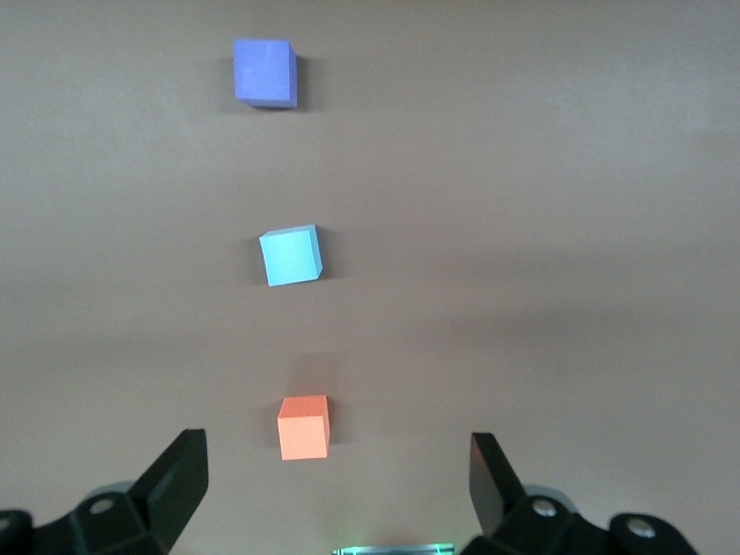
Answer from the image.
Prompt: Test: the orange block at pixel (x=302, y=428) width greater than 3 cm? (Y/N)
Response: Y

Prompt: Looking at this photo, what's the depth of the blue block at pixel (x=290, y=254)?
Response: About 531 mm

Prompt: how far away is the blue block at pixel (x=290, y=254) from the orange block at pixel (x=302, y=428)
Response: About 233 mm

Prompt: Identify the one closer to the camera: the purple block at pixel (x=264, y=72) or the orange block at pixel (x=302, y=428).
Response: The purple block

